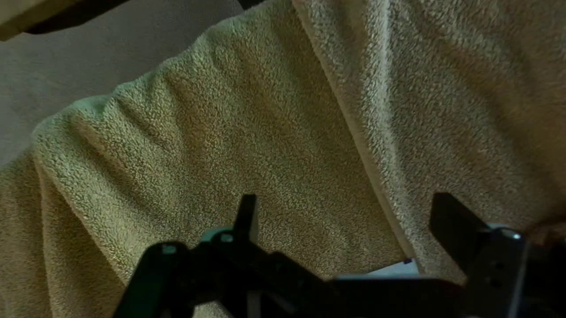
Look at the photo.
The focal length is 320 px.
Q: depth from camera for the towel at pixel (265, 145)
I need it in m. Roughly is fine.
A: 0.29
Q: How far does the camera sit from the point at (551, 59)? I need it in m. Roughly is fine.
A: 0.25
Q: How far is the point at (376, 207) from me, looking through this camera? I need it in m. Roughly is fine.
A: 0.29
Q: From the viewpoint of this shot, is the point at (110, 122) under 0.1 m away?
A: no
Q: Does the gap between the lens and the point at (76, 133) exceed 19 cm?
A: yes
